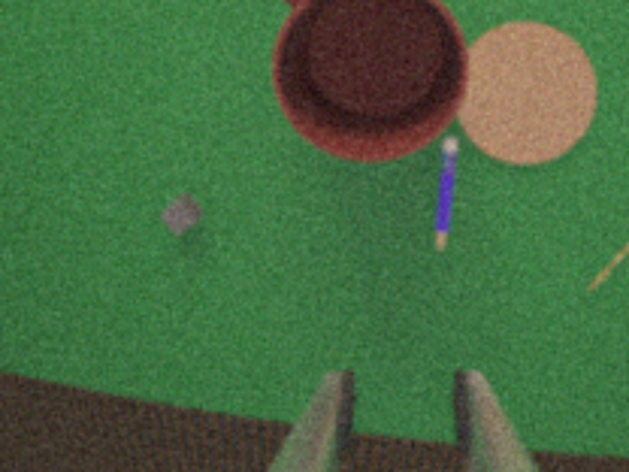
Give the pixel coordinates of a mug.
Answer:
[367,65]

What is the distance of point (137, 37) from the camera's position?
1.093 feet

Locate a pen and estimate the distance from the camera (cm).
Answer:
(446, 189), 34.4 cm

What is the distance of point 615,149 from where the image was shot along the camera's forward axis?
32.2 cm

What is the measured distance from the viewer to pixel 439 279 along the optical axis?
1.257 ft

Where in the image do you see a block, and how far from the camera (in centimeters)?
(182, 213), 36.3 centimeters

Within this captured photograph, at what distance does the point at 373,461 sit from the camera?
1.322 meters

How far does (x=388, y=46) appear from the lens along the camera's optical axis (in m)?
0.315

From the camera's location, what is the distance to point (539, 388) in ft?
1.363

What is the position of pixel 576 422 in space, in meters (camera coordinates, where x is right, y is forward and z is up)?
(0.245, 0.427, -0.171)

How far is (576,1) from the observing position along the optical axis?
28.6 centimetres

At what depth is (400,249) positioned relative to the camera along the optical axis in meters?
0.377

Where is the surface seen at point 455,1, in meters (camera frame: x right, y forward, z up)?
(0.081, 0.300, 0.149)

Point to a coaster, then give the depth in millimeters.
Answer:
(527, 92), 313 millimeters
